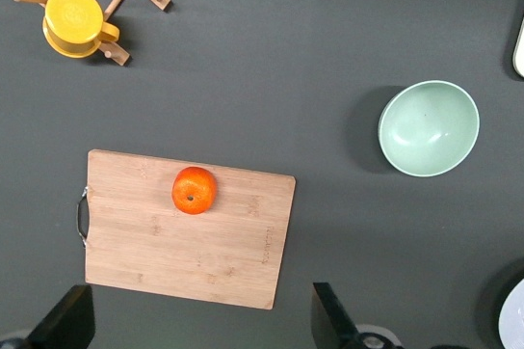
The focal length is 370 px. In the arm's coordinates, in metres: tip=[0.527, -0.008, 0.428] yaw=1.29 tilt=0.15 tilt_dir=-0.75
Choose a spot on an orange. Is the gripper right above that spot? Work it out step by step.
Orange: at (196, 187)
Spot straight below the gripper: (239, 144)
Gap right in the picture ~ -0.060 m
Gap up in the picture ~ -0.049 m
Picture right, in the arm's axes = (cos(yaw), sin(yaw)) = (cos(1.29), sin(1.29)) = (0.277, 0.961)
Picture up, in the arm's axes = (-sin(yaw), cos(yaw)) = (-0.961, 0.277)
Move = gap right * picture right + gap up * picture up = -0.060 * (0.277, 0.961) + (-0.049) * (-0.961, 0.277) = (0.030, -0.071) m
Goal = tip + move = (0.527, -0.008) + (0.030, -0.071) = (0.557, -0.079) m
Distance to move = sqrt(0.030**2 + (-0.071)**2) = 0.077 m
Lined up (within 0.02 m)? 0.077 >= 0.02, so no
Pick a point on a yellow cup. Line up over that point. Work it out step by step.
Yellow cup: at (75, 28)
Spot straight below the gripper: (239, 144)
Gap right in the picture ~ -0.196 m
Gap up in the picture ~ 0.166 m
Picture right, in the arm's axes = (cos(yaw), sin(yaw)) = (cos(1.29), sin(1.29)) = (0.277, 0.961)
Picture up, in the arm's axes = (-sin(yaw), cos(yaw)) = (-0.961, 0.277)
Move = gap right * picture right + gap up * picture up = -0.196 * (0.277, 0.961) + 0.166 * (-0.961, 0.277) = (-0.214, -0.142) m
Goal = tip + move = (0.527, -0.008) + (-0.214, -0.142) = (0.313, -0.150) m
Distance to move = sqrt((-0.214)**2 + (-0.142)**2) = 0.257 m
Lined up before moving (within 0.02 m)? 0.257 >= 0.02, so no
